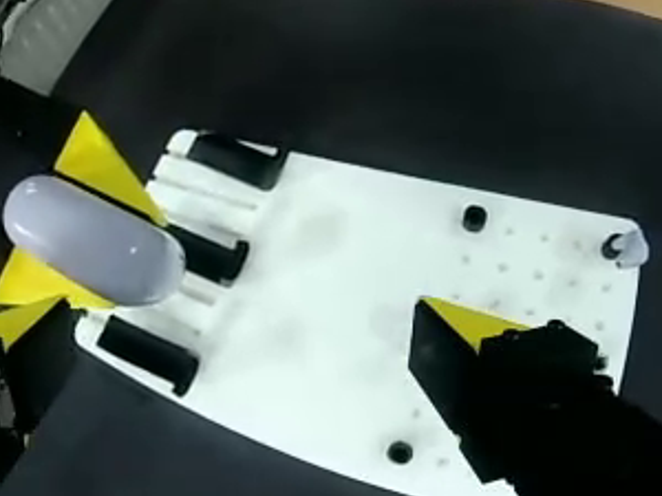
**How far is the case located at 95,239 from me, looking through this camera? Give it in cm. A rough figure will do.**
11 cm.

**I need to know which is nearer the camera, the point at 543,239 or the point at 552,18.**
The point at 543,239 sits closer.

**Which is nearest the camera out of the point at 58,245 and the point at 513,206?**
Going with the point at 58,245.

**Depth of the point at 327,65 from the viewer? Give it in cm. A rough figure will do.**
It's 30 cm away.

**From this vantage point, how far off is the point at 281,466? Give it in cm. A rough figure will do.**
Approximately 22 cm.

